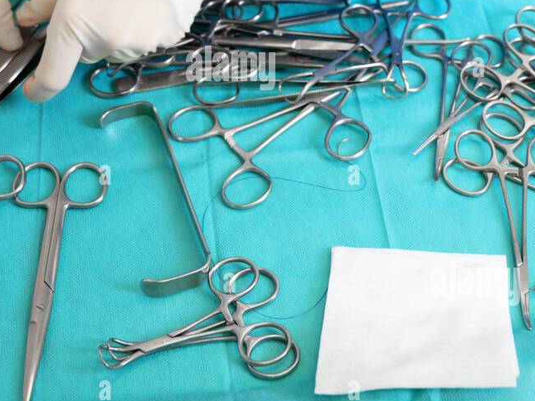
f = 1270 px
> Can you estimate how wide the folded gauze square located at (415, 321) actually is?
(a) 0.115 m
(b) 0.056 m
a
